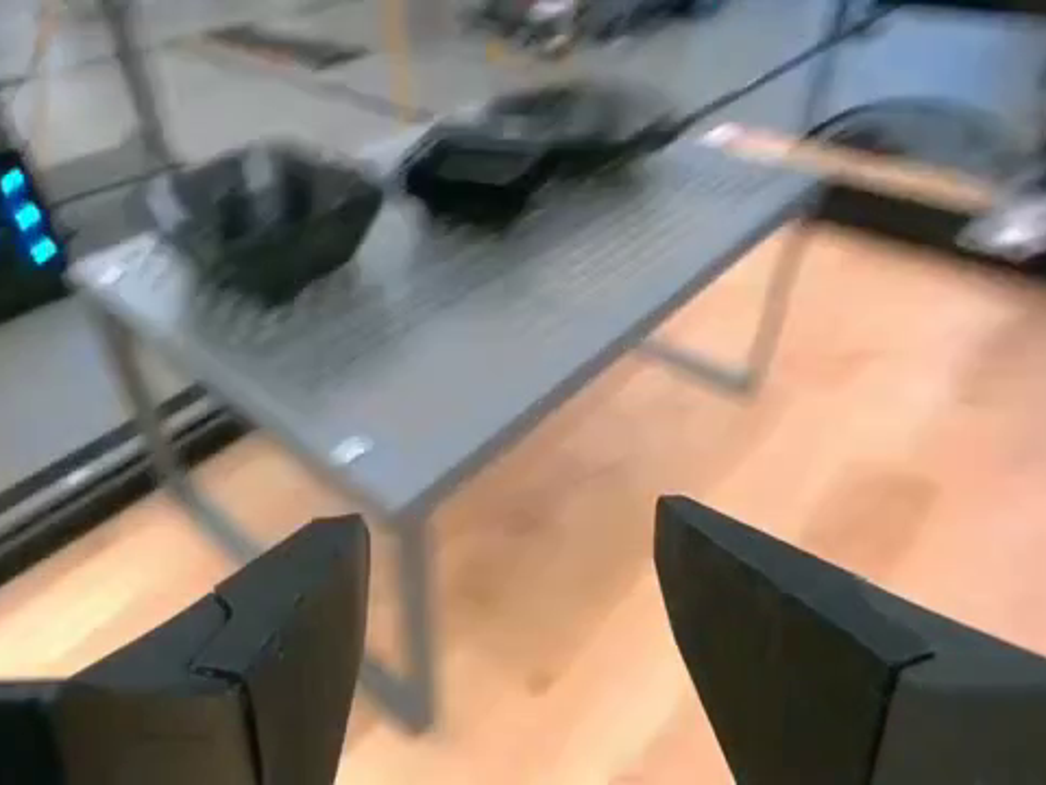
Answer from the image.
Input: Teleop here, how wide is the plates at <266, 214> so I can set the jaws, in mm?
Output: About 77 mm
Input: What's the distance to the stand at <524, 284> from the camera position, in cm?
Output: About 28.8 cm
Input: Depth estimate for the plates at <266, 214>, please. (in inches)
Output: About 11.6 in
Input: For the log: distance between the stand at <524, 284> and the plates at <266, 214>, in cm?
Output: About 11.1 cm
